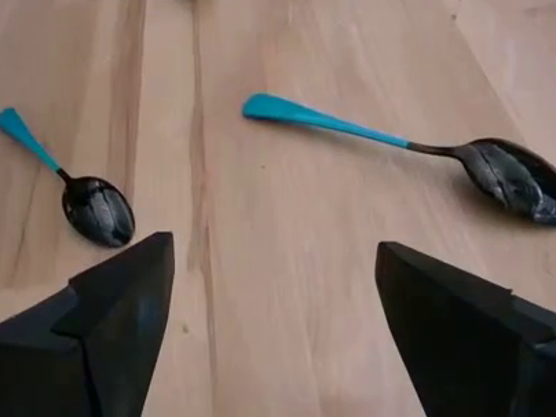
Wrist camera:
Input: Hey, if I nudge the gripper 10 cm forward, are the fingertips going to end up past the blue handle @ 7,120? Yes or no?
Output: No.
Input: To be placed on the spoon @ 512,175, does the light-blue handle @ 270,108 have to go down or up in the frame?
Output: Down.
Input: To be horizontally centred in the wrist-camera photo, does the spoon @ 512,175 need to move right or left?
Output: Left.
Input: Horizontally, is the gripper to the left or right of the blue handle @ 7,120 in the frame?
Output: Right.
Input: Moving the spoon @ 512,175 horizontally to reach the light-blue handle @ 270,108: right or left?
Output: Left.
